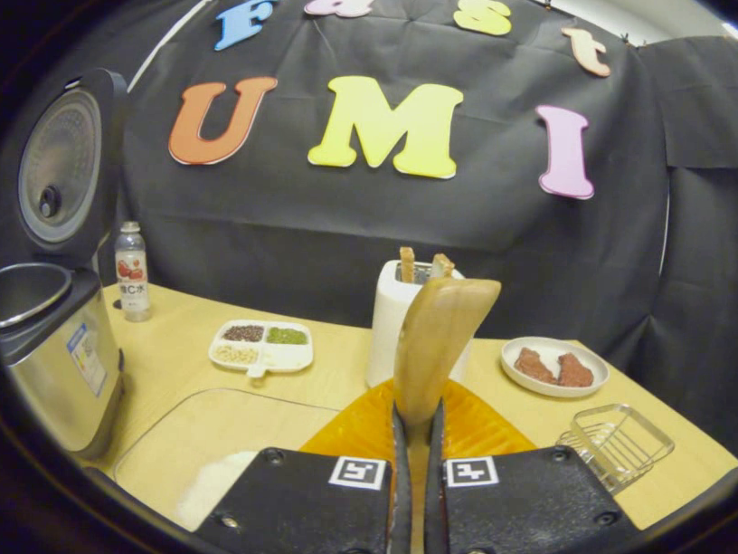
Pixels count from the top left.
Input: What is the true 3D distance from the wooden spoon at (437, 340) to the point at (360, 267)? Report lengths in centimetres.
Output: Estimated: 56.3 centimetres.
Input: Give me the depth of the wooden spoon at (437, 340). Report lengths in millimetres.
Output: 97 millimetres from the camera.
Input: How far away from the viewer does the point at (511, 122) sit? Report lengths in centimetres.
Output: That's 58.1 centimetres.
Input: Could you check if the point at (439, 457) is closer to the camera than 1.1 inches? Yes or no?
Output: no
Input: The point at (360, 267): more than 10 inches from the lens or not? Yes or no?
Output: yes
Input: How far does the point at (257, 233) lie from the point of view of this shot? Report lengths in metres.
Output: Its depth is about 0.648 metres.
